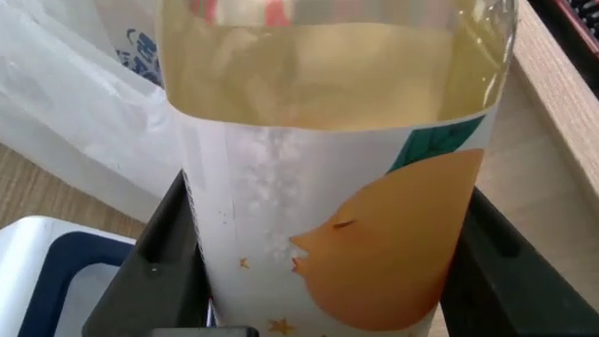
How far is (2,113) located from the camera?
0.571 ft

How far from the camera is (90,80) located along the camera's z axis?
6.48 inches

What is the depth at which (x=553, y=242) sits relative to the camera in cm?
33.3

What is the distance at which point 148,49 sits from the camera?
0.952ft

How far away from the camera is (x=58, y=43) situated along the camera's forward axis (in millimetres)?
159

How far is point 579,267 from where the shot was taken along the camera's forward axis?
0.317m

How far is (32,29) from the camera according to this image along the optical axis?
15.5 cm
